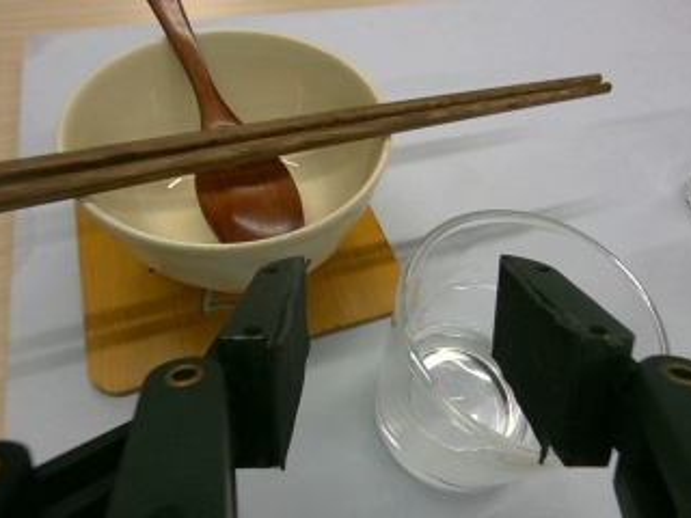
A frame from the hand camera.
the point at [102, 26] depth (from camera): 353 mm
the orange coaster at pixel [128, 324] range from camera: 200 mm
the orange coaster at pixel [128, 324]–the spoon at pixel [232, 180] distance: 75 mm
the spoon at pixel [232, 180] camera range: 201 mm
the point at [223, 119] depth: 202 mm
further back: the point at [296, 22] or the point at [631, 460]: the point at [296, 22]
